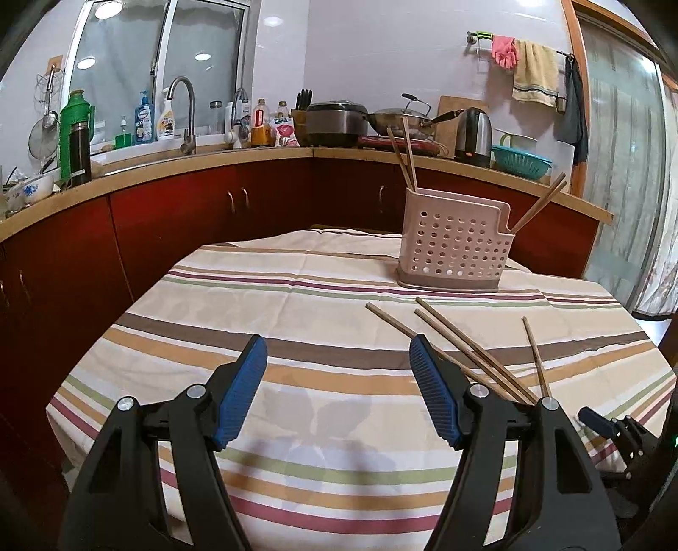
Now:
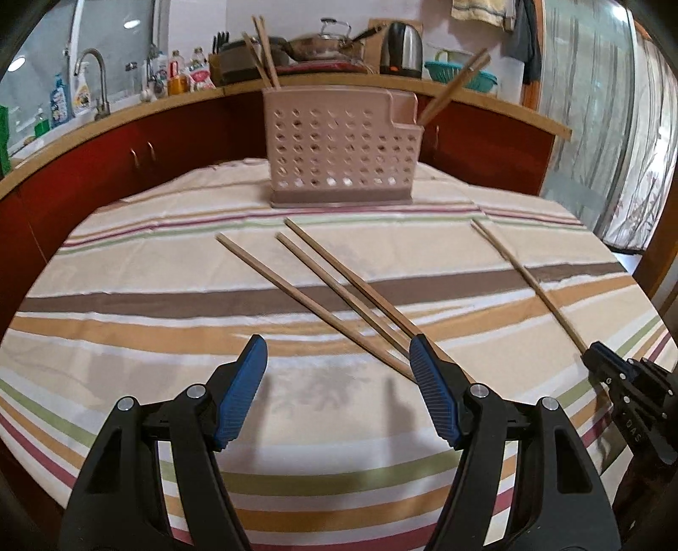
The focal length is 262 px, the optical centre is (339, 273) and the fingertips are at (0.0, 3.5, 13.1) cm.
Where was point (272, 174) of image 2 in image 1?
[404, 259]
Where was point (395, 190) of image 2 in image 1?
[490, 280]
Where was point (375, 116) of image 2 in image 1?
[488, 225]
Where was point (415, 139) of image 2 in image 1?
[509, 243]
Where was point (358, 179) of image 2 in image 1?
[468, 271]
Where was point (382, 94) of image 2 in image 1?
[494, 209]
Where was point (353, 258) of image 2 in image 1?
[471, 333]
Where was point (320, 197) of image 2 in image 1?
[438, 282]
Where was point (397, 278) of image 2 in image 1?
[501, 348]
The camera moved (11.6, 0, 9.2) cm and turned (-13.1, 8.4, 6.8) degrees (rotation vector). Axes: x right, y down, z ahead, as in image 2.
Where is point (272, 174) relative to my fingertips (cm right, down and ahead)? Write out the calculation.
Match in image 1: (404, 259)
Lens distortion: too large to triangulate
Estimated depth ≈ 28.7 cm
Right of the camera ≈ -7.9 cm
Down from the camera ≈ -11.7 cm
From the fingertips = (right, down, depth) - fingertips = (-7.9, -11.7, 28.7) - (0.0, 3.5, 13.1) = (-7.9, -15.2, 15.6) cm
Between the fingers? no
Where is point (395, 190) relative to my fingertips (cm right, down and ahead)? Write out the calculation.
Match in image 1: (490, 280)
Lens distortion: too large to triangulate
Estimated depth ≈ 31.8 cm
Right of the camera ≈ 7.2 cm
Down from the camera ≈ -10.7 cm
From the fingertips = (right, down, depth) - fingertips = (7.2, -10.7, 31.8) - (0.0, 3.5, 13.1) = (7.2, -14.2, 18.7) cm
Between the fingers? no
